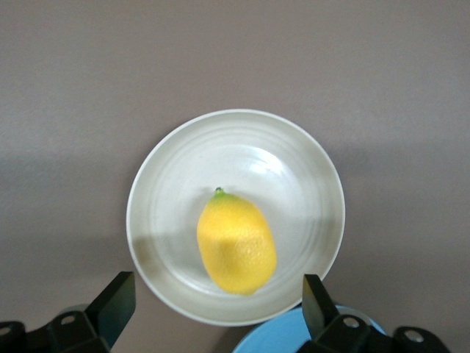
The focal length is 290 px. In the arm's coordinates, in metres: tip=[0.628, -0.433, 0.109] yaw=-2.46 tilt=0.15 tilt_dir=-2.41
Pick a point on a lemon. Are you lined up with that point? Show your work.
Lemon: pixel (236, 243)
Going straight down, the gripper lands at: (213, 256)
Offset right in the image ~ 0.017 m
Offset up in the image ~ 0.010 m
Image right, in the arm's axes = (cos(yaw), sin(yaw)) = (cos(-2.46), sin(-2.46)) = (-0.777, -0.630)
Image up, in the arm's axes = (-sin(yaw), cos(yaw)) = (0.630, -0.777)
Move = offset right * image right + offset up * image up = 0.017 * (-0.777, -0.630) + 0.010 * (0.630, -0.777) = (-0.007, -0.018) m
Target = tip + move = (0.628, -0.433) + (-0.007, -0.018) = (0.621, -0.451) m
Length of the move = sqrt((-0.007)**2 + (-0.018)**2) = 0.019 m
Lined up (within 0.02 m)? 0.019 < 0.02, so yes
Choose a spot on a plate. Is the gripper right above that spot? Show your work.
Plate: pixel (293, 162)
Going straight down, the gripper lands at: (213, 256)
Offset right in the image ~ 0.078 m
Offset up in the image ~ 0.068 m
Image right, in the arm's axes = (cos(yaw), sin(yaw)) = (cos(-2.46), sin(-2.46)) = (-0.777, -0.630)
Image up, in the arm's axes = (-sin(yaw), cos(yaw)) = (0.630, -0.777)
Move = offset right * image right + offset up * image up = 0.078 * (-0.777, -0.630) + 0.068 * (0.630, -0.777) = (-0.018, -0.102) m
Target = tip + move = (0.628, -0.433) + (-0.018, -0.102) = (0.610, -0.535) m
Length of the move = sqrt((-0.018)**2 + (-0.102)**2) = 0.104 m
Lined up (within 0.02 m)? 0.104 >= 0.02, so no
